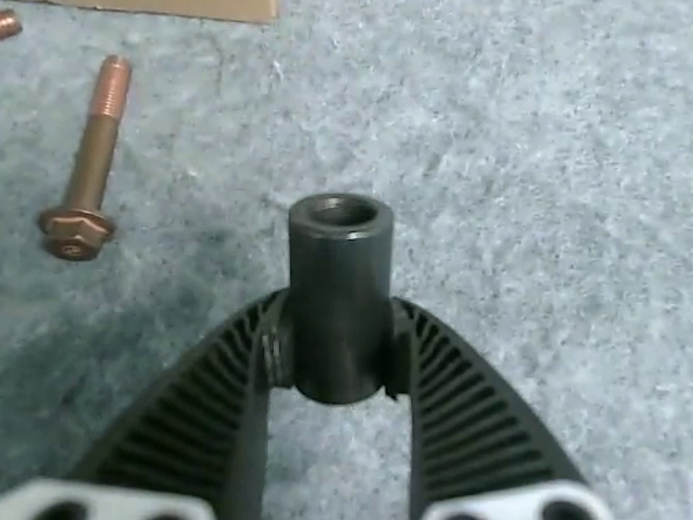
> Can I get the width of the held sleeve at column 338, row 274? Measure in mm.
18 millimetres wide.
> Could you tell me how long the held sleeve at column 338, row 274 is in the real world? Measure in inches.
1.6 inches.
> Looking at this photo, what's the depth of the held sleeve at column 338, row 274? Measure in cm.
It's roughly 10.8 centimetres from the lens.
